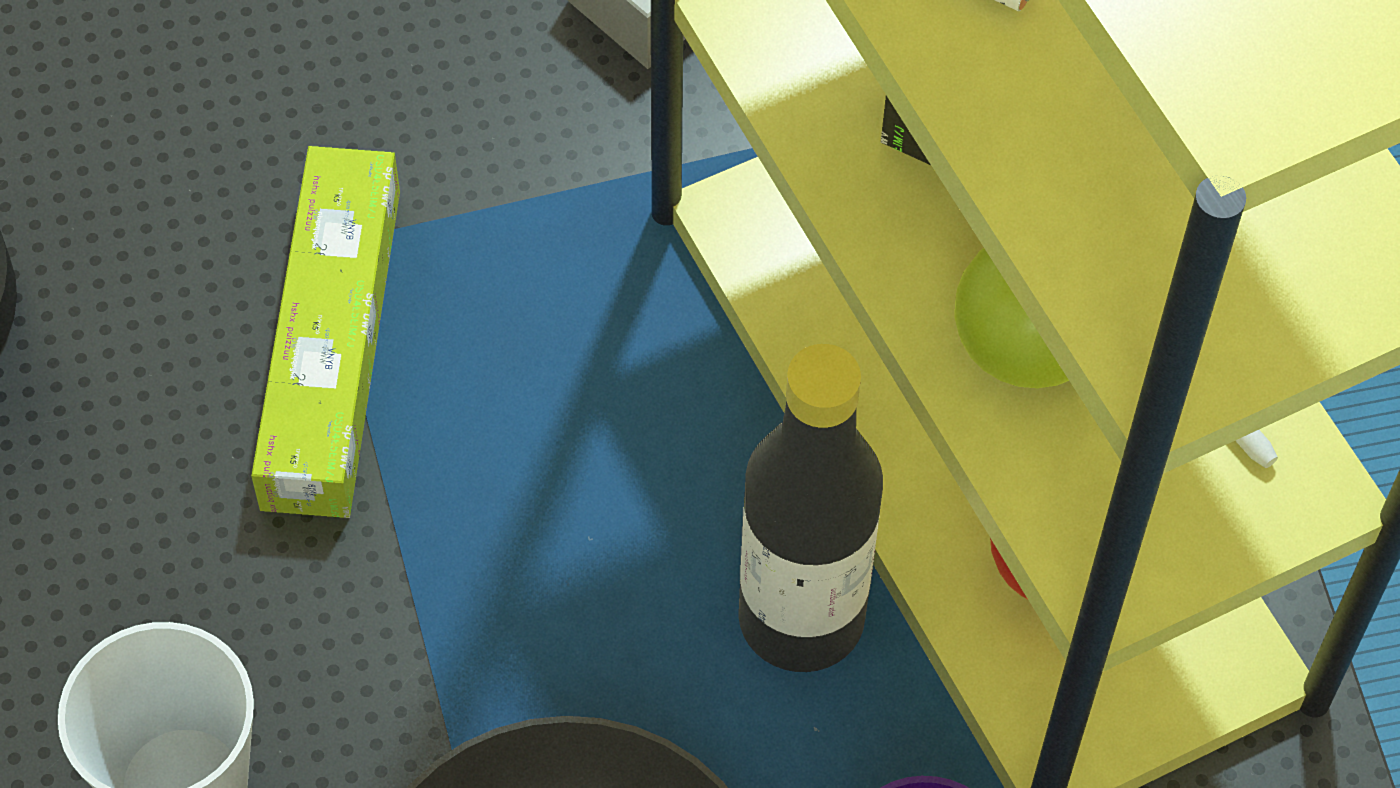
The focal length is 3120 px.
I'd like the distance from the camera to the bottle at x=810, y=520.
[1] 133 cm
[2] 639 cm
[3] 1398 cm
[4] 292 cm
[1]
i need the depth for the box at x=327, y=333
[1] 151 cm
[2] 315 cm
[1]
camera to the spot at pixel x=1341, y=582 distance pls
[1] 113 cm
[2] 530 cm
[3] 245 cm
[3]
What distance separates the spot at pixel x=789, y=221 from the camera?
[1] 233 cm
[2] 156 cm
[2]
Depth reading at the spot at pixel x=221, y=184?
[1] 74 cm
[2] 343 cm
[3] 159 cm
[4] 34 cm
[3]
